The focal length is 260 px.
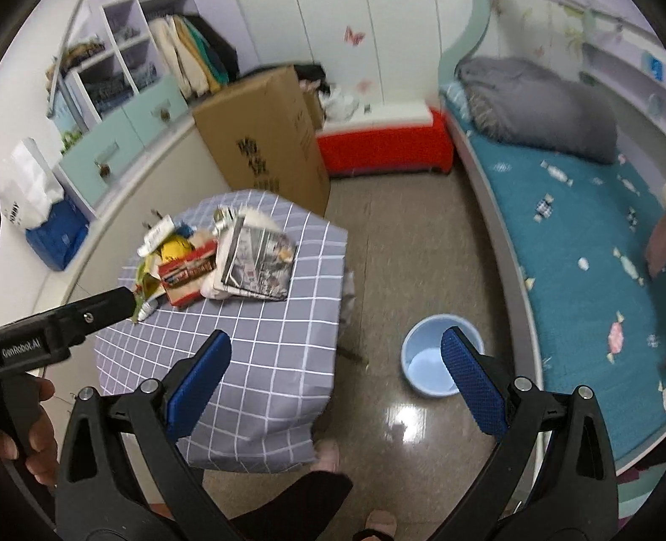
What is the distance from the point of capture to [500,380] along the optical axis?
71 mm

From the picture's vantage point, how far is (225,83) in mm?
1031

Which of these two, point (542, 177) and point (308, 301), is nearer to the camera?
point (308, 301)

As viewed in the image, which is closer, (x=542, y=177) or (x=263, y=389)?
(x=263, y=389)

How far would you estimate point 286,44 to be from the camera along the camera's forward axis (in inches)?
44.82

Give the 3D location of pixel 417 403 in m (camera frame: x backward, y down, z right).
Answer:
(-0.832, 0.489, 0.306)

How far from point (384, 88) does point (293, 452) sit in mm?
1808

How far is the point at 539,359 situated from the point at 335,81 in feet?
5.75

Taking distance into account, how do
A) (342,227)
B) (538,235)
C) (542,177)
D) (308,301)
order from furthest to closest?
(342,227) > (542,177) > (538,235) > (308,301)

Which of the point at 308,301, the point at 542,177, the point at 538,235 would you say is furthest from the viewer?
the point at 542,177

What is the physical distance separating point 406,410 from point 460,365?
897 mm

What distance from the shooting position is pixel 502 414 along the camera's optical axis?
0.06 m

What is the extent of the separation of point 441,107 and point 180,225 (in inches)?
65.67

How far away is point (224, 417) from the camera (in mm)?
282

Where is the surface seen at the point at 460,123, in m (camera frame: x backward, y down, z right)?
(-1.067, -0.748, 0.659)

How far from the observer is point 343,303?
44.1cm

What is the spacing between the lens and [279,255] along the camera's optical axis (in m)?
0.39

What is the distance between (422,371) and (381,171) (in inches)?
50.06

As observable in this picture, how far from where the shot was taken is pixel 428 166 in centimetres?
141.7

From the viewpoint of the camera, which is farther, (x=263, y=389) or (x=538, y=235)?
(x=538, y=235)

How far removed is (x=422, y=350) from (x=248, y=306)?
746mm

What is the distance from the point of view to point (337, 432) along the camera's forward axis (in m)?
0.84

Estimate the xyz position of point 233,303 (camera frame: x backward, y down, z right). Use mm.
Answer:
(-384, 52, -154)
